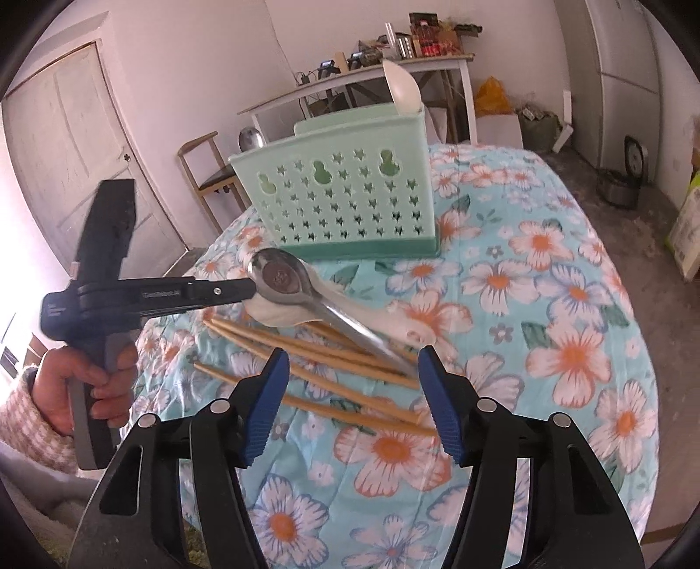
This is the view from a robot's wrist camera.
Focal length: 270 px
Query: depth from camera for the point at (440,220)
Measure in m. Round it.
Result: About 0.28 meters
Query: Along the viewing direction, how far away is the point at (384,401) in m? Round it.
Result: About 0.16 meters
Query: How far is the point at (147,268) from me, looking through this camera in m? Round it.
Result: About 1.39 meters
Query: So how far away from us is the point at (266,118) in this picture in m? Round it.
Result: About 1.84 meters
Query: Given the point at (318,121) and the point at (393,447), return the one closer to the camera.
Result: The point at (393,447)
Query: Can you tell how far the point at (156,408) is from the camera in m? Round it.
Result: About 0.19 meters
